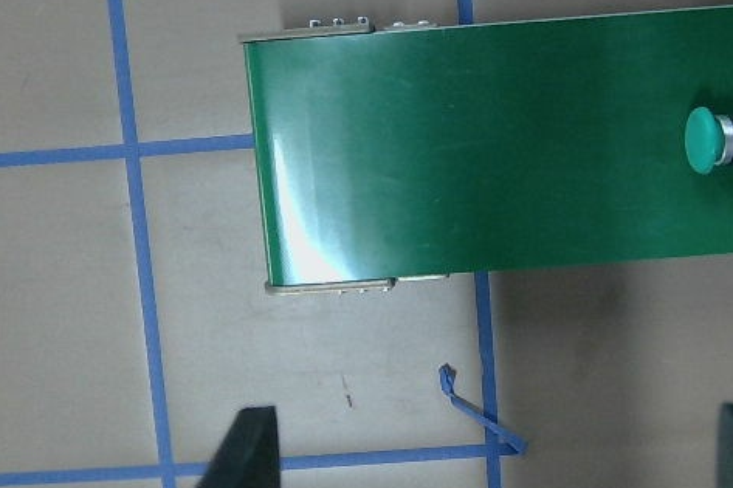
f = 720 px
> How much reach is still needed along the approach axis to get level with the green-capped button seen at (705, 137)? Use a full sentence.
Projected onto the approach axis, the distance from the fingertips to the green-capped button seen at (705, 137) comes to 0.251 meters.
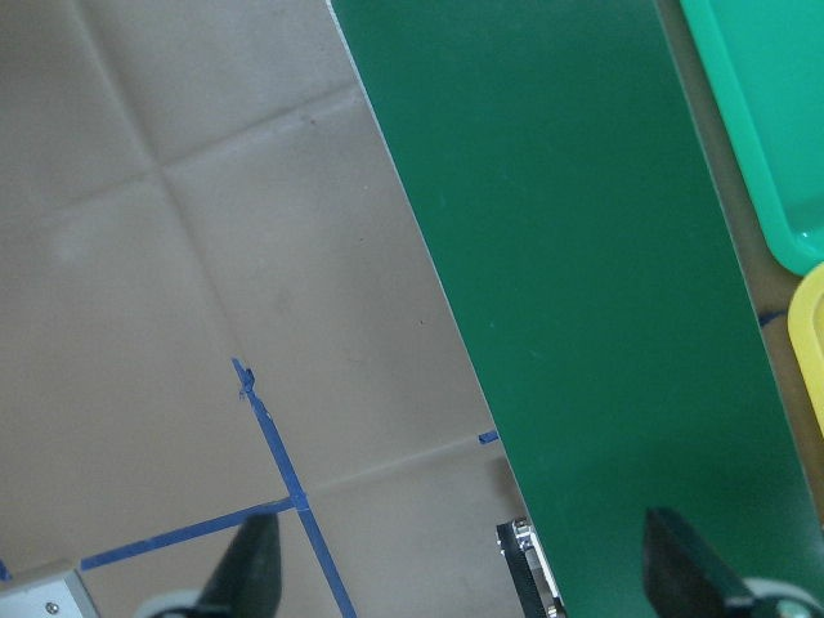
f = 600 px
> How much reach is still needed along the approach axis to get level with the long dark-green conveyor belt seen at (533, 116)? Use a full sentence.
Projected onto the approach axis, the distance from the fingertips to the long dark-green conveyor belt seen at (533, 116) comes to 0.153 meters.
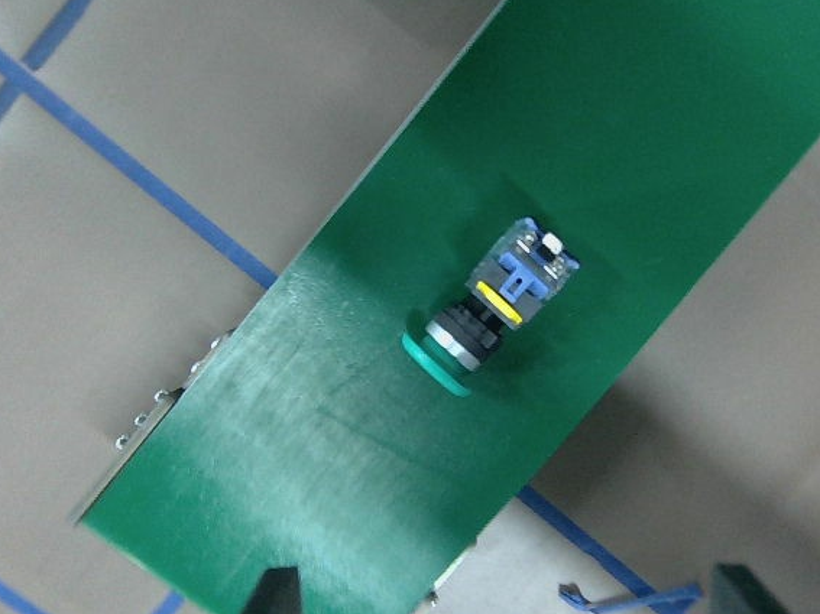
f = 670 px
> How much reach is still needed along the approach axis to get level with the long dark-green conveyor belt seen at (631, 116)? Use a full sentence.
Projected onto the approach axis, the distance from the fingertips to the long dark-green conveyor belt seen at (631, 116) comes to 0.155 meters.
